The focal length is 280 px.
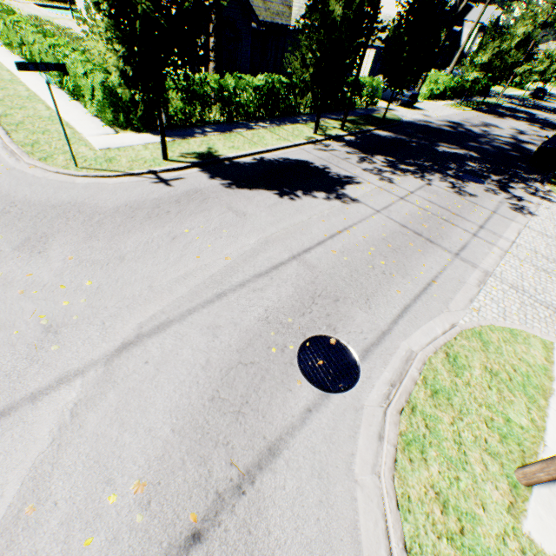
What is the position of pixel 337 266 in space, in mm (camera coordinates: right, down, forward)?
(1478, -291, 6902)

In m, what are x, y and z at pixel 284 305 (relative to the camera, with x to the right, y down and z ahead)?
(0.13, 0.56, 5.72)

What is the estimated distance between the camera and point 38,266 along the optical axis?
545 centimetres

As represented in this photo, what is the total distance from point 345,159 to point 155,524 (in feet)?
42.9

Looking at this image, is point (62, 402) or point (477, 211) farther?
point (477, 211)

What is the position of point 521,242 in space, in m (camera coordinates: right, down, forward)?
(8.09, -1.17, 9.23)

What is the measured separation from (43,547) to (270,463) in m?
2.48

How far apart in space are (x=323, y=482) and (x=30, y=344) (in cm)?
479

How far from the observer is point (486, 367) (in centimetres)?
525

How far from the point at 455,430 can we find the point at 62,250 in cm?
800

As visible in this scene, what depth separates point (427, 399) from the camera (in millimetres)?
4613

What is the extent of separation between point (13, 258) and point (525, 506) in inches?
369

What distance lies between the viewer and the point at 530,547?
341 cm

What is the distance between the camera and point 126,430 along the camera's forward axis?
12.1 ft

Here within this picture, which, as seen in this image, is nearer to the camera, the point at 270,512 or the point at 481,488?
the point at 270,512

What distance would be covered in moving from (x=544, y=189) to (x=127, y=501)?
19.4 metres

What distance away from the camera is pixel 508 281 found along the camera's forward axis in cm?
752

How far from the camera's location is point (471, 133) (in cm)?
2034

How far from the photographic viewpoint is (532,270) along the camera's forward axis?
26.5 feet

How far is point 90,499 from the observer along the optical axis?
3.17m

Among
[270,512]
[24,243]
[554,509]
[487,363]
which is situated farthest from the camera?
[24,243]

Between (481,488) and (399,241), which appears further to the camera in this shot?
(399,241)

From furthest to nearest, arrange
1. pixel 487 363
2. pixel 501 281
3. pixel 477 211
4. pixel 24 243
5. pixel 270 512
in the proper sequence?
pixel 477 211, pixel 501 281, pixel 24 243, pixel 487 363, pixel 270 512
